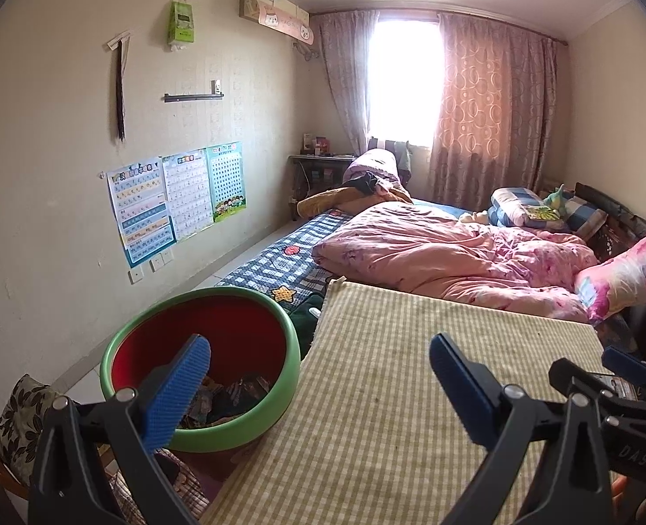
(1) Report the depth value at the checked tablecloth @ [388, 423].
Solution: Around 0.25 m.
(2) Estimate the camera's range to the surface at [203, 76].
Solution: Around 1.40 m.
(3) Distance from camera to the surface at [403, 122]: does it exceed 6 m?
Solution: No.
